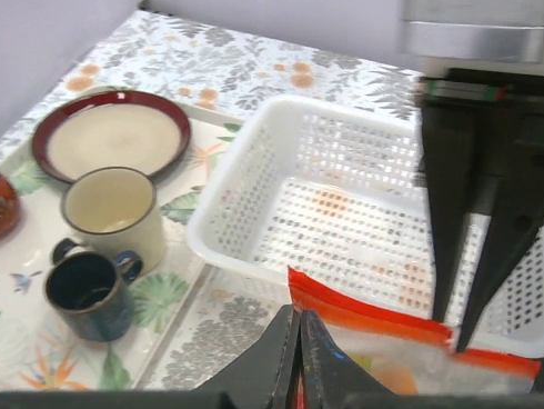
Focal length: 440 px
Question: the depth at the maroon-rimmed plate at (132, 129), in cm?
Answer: roughly 60.3 centimeters

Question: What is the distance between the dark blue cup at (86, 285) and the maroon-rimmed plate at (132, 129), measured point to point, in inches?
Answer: roughly 11.2 inches

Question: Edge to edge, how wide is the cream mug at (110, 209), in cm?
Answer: roughly 10.1 centimeters

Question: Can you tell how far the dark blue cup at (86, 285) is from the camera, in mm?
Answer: roughly 411 millimeters

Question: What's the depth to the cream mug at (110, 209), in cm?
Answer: roughly 44.8 centimeters

